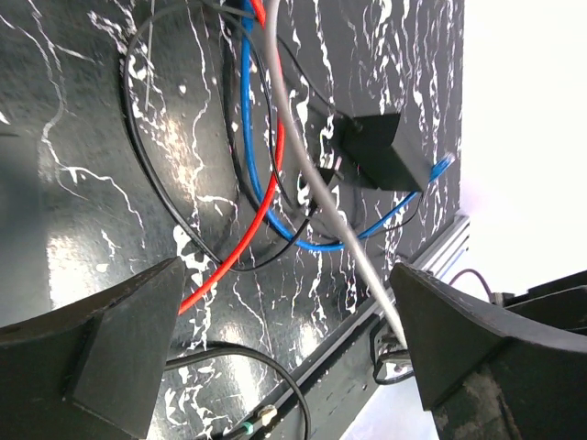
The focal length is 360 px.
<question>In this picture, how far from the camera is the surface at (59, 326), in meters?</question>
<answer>0.075 m.</answer>
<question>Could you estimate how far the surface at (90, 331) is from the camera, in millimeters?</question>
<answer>77 mm.</answer>
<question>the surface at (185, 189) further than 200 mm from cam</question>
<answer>Yes.</answer>
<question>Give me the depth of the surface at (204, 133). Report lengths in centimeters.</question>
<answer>25.4 cm.</answer>
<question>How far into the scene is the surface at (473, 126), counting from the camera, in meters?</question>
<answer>0.660 m.</answer>
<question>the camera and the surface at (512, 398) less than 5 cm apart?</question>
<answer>No.</answer>
